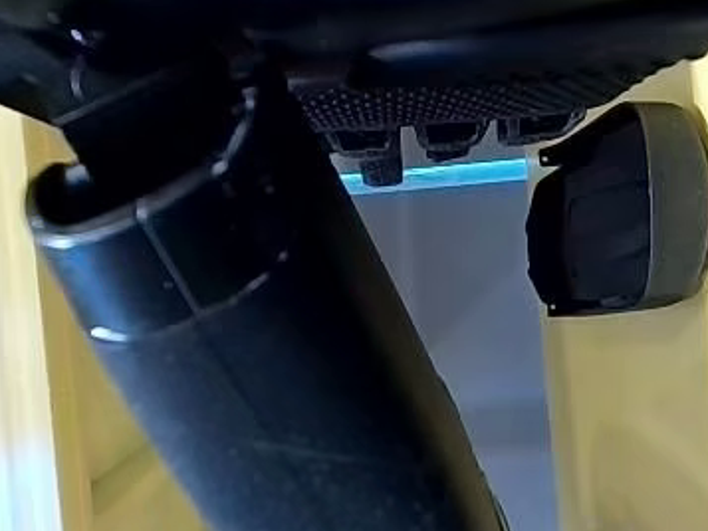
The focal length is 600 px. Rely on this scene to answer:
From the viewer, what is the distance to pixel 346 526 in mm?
65

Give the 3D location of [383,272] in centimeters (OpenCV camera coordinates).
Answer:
(0.3, 0.1, 6.8)

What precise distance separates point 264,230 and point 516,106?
4.8cm

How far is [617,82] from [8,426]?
0.884 feet

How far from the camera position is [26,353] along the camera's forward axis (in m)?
0.256

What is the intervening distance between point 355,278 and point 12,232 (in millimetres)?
243

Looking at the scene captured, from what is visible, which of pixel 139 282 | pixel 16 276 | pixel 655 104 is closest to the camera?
pixel 139 282

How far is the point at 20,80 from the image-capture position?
2.26 inches

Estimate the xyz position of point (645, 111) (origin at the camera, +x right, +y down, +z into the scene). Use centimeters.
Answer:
(17.1, -9.0, 34.4)

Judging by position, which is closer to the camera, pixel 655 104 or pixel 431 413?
pixel 431 413

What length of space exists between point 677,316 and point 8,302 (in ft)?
1.255

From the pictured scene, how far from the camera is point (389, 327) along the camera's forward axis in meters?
0.065

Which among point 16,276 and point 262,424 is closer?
point 262,424

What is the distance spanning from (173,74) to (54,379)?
9.59 inches

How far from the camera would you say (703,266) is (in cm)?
33.8

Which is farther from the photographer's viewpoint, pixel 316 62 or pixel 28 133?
pixel 28 133

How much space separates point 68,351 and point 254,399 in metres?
0.243

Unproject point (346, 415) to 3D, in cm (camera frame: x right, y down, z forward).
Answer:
(-0.1, 1.5, 6.1)

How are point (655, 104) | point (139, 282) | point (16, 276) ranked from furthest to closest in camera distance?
1. point (655, 104)
2. point (16, 276)
3. point (139, 282)

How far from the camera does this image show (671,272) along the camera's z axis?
1.098ft

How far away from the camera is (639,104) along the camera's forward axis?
1.156 ft

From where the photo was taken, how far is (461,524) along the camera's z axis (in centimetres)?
7.2

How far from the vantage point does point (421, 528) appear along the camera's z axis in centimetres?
6.8
